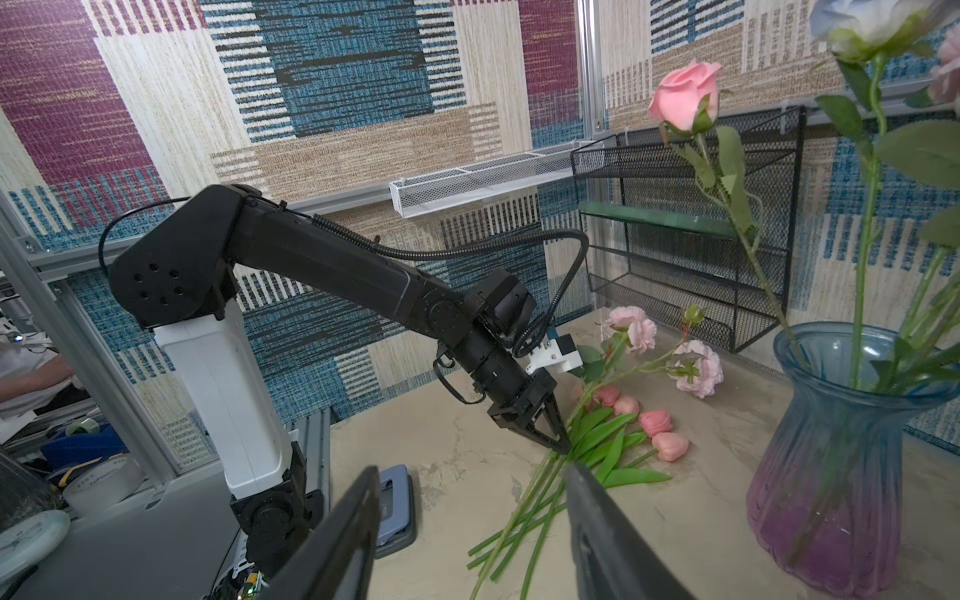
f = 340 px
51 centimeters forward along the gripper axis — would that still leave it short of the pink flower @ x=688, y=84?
no
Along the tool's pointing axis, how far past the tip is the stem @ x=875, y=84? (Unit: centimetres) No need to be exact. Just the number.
26
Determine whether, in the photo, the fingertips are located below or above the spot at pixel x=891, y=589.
above
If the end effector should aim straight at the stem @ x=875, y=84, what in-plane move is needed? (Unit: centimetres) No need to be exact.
33 right, 11 up
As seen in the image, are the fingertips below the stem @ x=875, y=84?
yes
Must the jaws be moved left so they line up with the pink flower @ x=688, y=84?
no
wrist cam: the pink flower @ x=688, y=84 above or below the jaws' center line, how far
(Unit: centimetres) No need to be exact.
11 up
